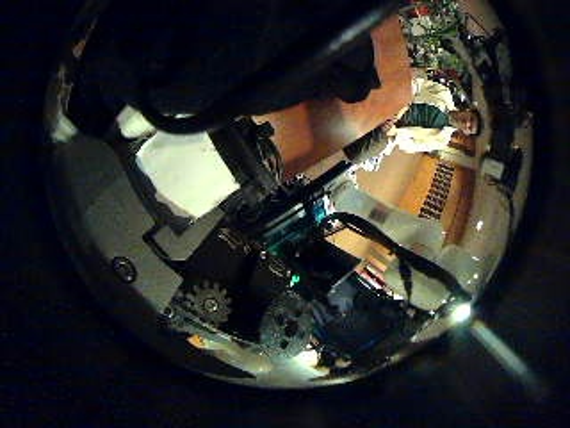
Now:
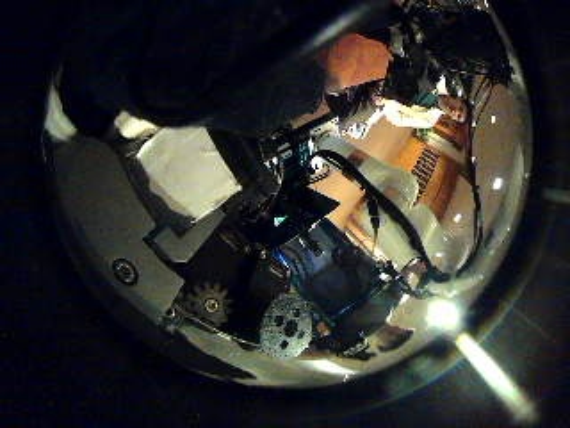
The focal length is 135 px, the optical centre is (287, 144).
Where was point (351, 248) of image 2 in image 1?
[374, 292]
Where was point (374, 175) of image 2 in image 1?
[399, 231]
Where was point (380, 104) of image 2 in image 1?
[392, 134]
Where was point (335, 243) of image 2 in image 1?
[357, 289]
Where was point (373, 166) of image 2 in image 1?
[398, 222]
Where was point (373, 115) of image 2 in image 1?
[385, 147]
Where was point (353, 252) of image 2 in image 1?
[376, 295]
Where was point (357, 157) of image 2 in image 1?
[379, 212]
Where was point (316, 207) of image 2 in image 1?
[335, 266]
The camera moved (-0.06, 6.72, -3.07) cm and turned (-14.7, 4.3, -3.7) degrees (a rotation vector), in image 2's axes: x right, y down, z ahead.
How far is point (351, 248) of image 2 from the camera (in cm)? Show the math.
Same point in image 1: (374, 292)
Lens distortion: too large to triangulate
Depth ≈ 59.8 cm
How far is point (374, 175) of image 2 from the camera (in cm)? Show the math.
Same point in image 1: (399, 231)
Lens distortion: too large to triangulate
Depth ≈ 28.6 cm
